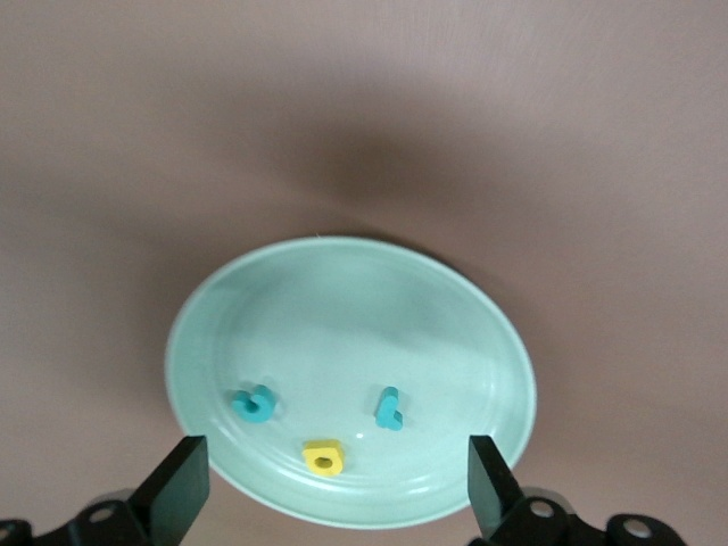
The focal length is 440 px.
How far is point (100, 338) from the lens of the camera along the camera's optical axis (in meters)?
0.266

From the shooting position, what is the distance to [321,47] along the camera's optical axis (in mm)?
184

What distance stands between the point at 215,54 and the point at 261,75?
2.1 cm

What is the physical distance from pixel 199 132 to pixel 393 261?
0.358 ft

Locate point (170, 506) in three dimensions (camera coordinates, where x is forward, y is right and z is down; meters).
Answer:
(0.121, -0.055, 0.063)

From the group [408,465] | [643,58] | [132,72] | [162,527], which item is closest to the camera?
[162,527]

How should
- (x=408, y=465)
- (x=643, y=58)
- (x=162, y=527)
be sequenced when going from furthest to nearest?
(x=408, y=465) > (x=643, y=58) > (x=162, y=527)

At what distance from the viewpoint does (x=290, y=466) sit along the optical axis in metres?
0.287

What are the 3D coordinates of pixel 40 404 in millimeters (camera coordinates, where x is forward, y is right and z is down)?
(296, -221, 86)

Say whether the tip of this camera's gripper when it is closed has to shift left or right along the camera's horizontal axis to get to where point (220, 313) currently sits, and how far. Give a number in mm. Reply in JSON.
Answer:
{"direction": "left", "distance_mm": 68}

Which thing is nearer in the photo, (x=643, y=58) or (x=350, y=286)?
(x=643, y=58)

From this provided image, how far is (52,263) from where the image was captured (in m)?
0.245

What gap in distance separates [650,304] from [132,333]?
0.942 ft

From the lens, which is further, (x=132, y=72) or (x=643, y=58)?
(x=132, y=72)

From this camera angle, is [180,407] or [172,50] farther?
[180,407]

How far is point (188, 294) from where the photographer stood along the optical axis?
9.67 inches

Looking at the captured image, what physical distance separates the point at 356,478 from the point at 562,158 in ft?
0.743

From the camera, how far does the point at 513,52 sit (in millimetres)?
178

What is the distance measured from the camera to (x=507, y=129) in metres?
0.191

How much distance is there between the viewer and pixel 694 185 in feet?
0.638

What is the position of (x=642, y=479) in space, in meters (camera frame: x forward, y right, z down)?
(0.275, 0.173, 0.127)

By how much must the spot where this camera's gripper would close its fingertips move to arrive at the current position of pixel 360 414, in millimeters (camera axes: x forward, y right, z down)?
(104, 6, 21)

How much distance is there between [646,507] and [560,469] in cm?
6.7

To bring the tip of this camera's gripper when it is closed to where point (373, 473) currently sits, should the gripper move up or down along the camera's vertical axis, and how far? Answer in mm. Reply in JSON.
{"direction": "down", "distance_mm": 65}

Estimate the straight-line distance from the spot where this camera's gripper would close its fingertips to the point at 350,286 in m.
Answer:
0.087

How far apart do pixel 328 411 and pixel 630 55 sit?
0.234m

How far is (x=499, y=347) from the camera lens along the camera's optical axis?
0.741 feet
